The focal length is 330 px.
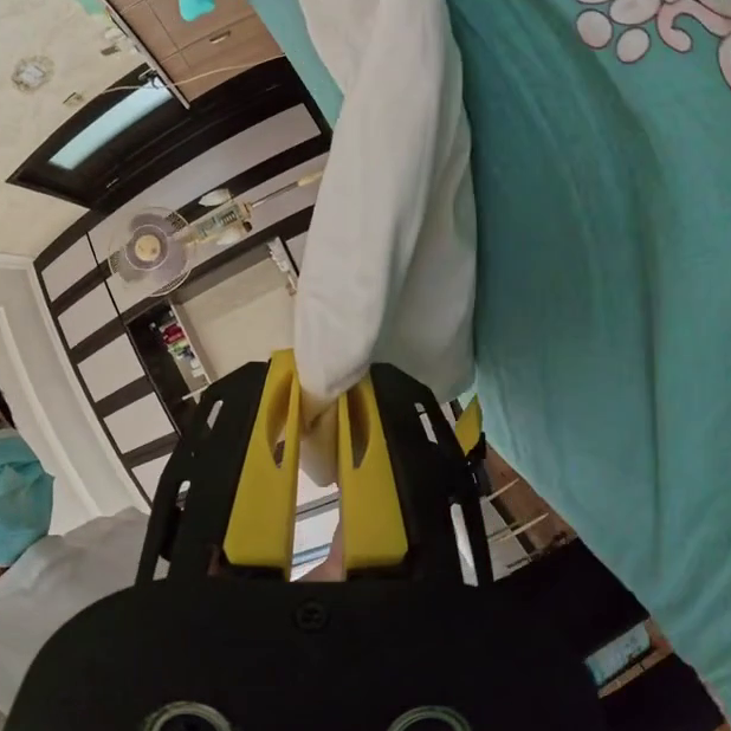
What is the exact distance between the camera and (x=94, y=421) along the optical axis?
2249 mm

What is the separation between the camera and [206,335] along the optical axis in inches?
103.00

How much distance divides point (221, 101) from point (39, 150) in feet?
4.36

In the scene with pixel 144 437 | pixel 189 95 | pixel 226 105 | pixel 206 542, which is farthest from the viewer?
pixel 144 437

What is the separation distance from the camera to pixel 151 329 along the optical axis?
7.997 ft

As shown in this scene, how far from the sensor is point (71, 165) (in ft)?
4.59

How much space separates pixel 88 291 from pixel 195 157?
1.45m

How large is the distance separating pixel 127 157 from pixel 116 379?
6.004 feet

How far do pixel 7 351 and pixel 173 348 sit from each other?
1473mm

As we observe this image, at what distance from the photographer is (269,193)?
2.16 meters

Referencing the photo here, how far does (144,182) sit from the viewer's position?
77.36 inches

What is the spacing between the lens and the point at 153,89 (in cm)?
126.1

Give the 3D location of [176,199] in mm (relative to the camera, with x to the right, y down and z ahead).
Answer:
(-1396, -1280, 2056)

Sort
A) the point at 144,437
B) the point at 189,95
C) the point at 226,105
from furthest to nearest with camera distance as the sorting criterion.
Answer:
the point at 144,437 → the point at 226,105 → the point at 189,95

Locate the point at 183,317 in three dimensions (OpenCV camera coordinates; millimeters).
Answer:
(-1513, -405, 2482)

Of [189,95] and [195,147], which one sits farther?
[195,147]

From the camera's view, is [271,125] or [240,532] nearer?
[240,532]

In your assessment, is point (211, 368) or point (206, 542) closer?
point (206, 542)

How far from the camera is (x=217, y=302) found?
2.57 meters

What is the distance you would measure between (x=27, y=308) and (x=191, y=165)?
1.94m

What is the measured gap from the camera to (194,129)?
6.123ft

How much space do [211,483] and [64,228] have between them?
3.40 meters

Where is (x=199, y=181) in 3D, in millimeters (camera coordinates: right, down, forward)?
(-1209, -1402, 2056)
